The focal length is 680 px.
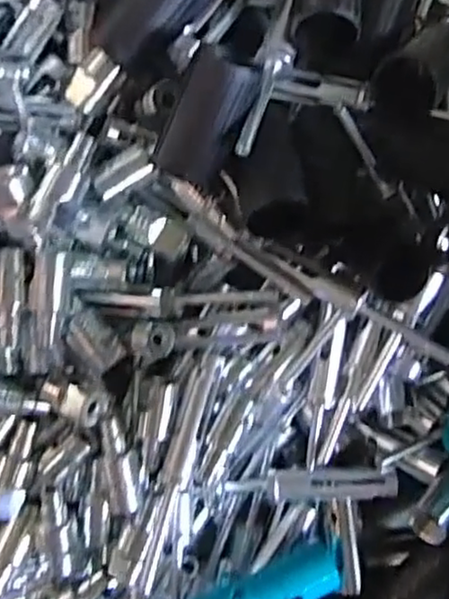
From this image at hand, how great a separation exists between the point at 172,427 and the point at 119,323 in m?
0.068

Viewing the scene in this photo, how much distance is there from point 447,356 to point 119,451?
0.617ft

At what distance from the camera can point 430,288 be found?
387 mm

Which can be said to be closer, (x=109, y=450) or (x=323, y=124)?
(x=323, y=124)

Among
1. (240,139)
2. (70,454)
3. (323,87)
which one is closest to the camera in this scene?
(240,139)

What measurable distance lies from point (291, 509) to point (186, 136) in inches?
9.17

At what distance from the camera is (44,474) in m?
0.392

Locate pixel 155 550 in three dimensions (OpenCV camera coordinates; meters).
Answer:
(-0.039, 0.145, 0.397)

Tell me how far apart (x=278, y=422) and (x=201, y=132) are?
0.190 metres

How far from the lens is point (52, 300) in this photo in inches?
13.76

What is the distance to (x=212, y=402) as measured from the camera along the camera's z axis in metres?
0.394

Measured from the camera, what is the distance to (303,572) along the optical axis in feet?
1.263

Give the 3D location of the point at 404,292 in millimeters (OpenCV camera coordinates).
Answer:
(98, -4, 367)

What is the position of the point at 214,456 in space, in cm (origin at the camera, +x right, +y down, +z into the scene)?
(-0.6, 9.0, 39.0)

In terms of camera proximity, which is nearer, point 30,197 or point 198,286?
point 30,197

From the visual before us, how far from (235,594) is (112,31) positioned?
302 mm

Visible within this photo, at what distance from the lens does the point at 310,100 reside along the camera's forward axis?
35.4 cm

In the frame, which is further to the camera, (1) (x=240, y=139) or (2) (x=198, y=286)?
(2) (x=198, y=286)

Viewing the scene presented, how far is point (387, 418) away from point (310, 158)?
16.5cm

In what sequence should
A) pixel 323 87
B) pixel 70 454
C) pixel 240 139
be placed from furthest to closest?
pixel 70 454 > pixel 323 87 > pixel 240 139

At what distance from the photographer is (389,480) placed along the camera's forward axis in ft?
1.293

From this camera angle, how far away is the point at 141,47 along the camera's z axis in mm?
335

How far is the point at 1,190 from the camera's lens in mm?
334
